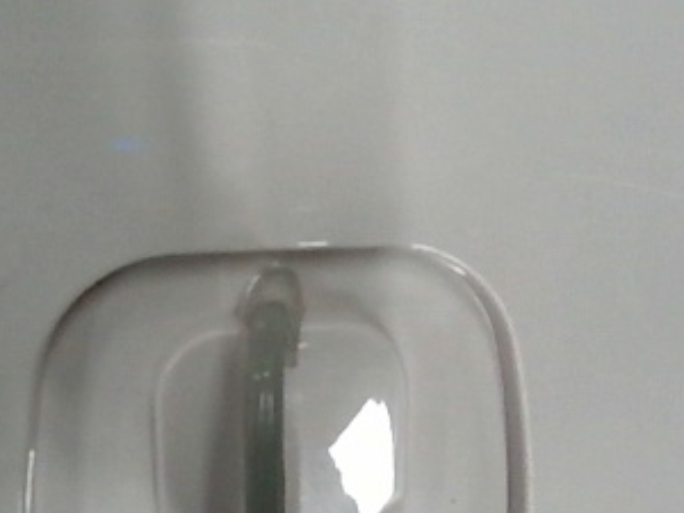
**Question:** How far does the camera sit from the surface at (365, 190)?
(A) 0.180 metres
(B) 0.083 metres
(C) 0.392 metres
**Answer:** (A)

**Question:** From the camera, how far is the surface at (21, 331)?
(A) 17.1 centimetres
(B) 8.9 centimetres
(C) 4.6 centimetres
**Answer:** (A)

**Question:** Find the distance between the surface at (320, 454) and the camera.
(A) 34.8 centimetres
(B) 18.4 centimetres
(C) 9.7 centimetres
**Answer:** (B)

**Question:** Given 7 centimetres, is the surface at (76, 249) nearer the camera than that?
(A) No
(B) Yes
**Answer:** (A)

